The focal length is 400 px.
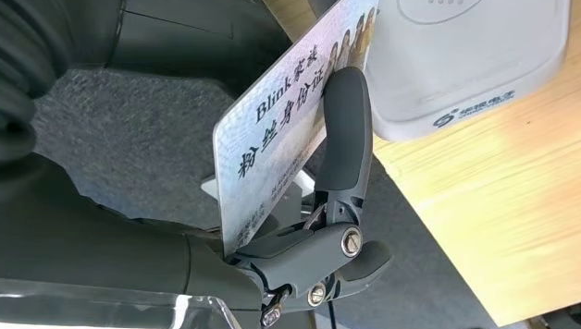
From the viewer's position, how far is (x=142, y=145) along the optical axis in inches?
47.43

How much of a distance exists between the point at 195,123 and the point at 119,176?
34.4cm

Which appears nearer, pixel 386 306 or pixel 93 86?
pixel 93 86

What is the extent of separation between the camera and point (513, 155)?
0.806ft

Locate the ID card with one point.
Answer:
(296, 114)

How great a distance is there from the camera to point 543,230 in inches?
12.75

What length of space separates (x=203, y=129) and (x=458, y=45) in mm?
1085

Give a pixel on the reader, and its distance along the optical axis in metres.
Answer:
(463, 20), 0.137 metres

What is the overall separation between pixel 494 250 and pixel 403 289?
206.6 cm

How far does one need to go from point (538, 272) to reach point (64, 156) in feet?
4.081

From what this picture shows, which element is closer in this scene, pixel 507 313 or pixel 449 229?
pixel 449 229

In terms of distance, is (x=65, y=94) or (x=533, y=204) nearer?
(x=533, y=204)

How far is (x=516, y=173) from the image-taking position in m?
0.259

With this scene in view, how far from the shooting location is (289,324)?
1.057 meters

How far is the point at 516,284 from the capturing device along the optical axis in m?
0.405

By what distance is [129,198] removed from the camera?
4.561 ft

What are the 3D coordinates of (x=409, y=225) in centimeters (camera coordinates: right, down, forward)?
(51.8, 26.3, 171.8)

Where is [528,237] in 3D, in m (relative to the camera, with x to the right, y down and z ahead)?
(0.203, 0.062, 0.330)

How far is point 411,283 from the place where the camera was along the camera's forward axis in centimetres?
218.6
